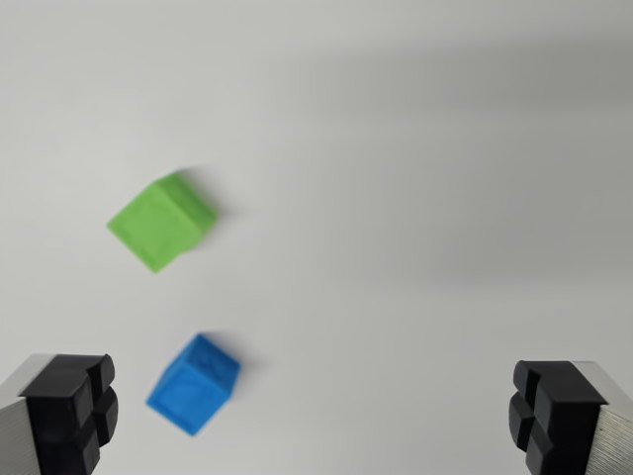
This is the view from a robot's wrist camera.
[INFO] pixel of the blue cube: [193, 384]
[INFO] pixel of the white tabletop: [426, 197]
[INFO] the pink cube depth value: Not visible
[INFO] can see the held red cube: No
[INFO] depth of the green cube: 39.8 centimeters
